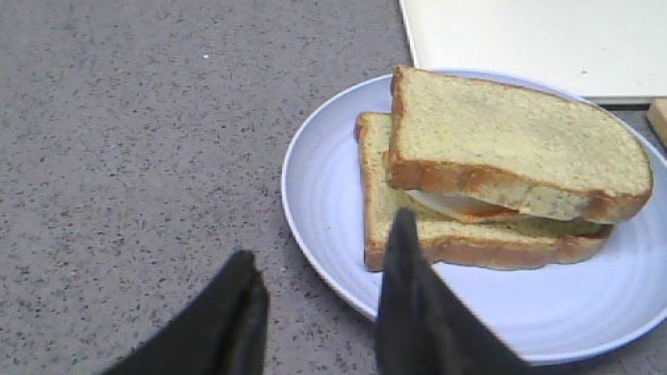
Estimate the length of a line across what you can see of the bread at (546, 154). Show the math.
Actual span ≈ 13.9 cm
Edge pixels: (395, 124), (652, 176)
Apparent span = sqrt((652 - 395)^2 + (176 - 124)^2) = 262 px
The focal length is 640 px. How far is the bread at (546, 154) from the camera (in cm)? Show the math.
Distance from the camera = focal length * actual span / apparent span = 640 * 13.9 / 262 = 34.0 cm
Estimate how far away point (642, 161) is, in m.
0.356
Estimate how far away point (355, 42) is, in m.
0.533
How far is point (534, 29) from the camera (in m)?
0.552
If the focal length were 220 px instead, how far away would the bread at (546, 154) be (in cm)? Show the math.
Distance from the camera = focal length * actual span / apparent span = 220 * 13.9 / 262 = 11.7 cm
